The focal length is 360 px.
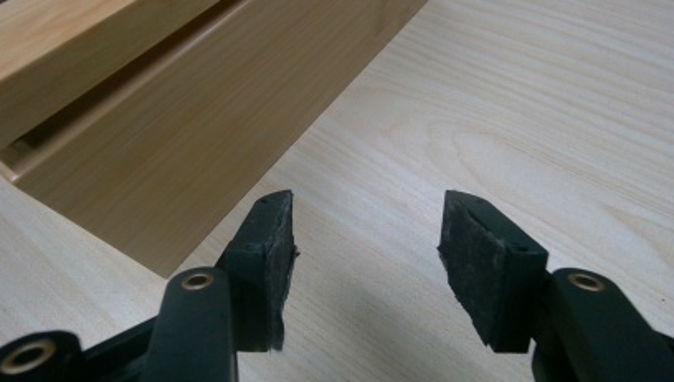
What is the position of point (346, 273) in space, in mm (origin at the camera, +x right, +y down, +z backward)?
(4, 32, -140)

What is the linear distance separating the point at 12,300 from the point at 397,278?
15.1 centimetres

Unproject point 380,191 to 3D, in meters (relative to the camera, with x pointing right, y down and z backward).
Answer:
(0.019, 0.000, -0.158)

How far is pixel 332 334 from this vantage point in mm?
129

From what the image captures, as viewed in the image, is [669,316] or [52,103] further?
[669,316]

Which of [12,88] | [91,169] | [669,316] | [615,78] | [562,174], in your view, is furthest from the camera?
[615,78]

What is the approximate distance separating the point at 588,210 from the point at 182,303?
160mm

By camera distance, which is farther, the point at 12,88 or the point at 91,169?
the point at 91,169

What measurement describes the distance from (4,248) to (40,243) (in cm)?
1.5

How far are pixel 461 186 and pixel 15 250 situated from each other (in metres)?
0.19

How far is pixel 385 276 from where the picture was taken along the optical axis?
0.14 m

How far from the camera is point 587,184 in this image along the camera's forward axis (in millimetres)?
157

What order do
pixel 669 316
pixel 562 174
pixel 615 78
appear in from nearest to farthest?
pixel 669 316, pixel 562 174, pixel 615 78

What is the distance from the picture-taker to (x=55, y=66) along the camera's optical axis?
7.1 centimetres

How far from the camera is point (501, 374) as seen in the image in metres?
0.12

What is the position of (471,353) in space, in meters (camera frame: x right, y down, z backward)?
(0.047, 0.056, -0.124)

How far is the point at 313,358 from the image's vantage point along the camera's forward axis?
125 mm

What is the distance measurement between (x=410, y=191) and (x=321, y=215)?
0.133 feet

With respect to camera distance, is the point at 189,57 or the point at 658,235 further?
the point at 658,235

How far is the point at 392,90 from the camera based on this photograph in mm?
187

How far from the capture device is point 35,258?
147mm

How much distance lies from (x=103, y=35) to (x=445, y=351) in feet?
0.44

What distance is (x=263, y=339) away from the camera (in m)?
0.07
